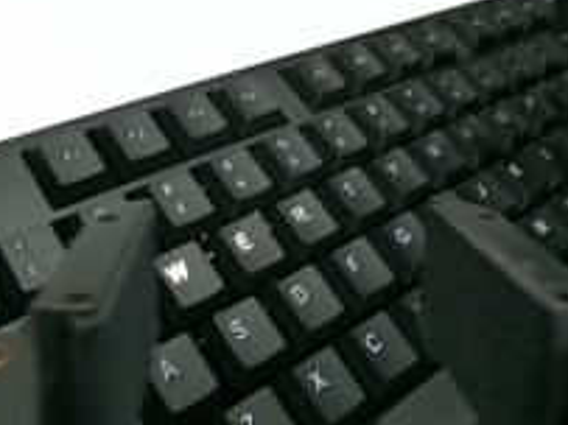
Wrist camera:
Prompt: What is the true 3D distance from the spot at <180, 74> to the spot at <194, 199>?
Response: 7.3 cm

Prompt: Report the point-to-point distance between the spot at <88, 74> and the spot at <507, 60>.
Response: 15.6 cm

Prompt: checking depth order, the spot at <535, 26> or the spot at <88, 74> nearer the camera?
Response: the spot at <88, 74>

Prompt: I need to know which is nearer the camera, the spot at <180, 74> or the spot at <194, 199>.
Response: the spot at <194, 199>

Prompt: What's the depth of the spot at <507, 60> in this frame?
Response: 23.8 cm

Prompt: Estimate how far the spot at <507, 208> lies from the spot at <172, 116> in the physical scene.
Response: 10.6 cm

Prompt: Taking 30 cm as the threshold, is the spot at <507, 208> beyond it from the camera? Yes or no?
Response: no

